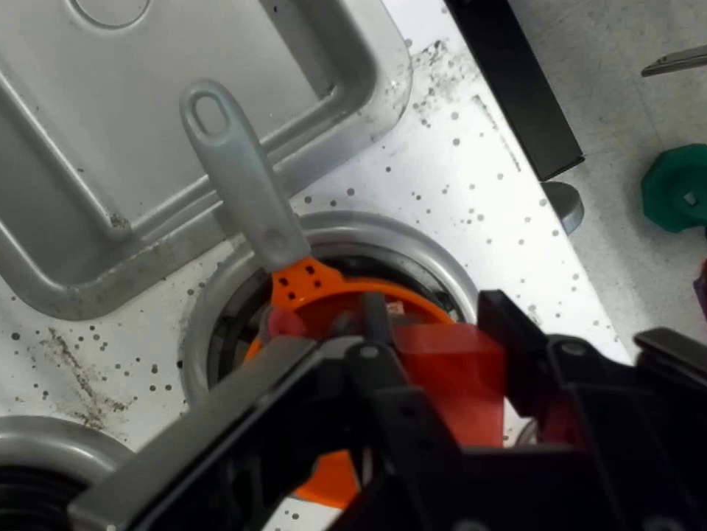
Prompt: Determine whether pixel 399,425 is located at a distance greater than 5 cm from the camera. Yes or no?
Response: yes

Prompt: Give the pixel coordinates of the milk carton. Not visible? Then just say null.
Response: null

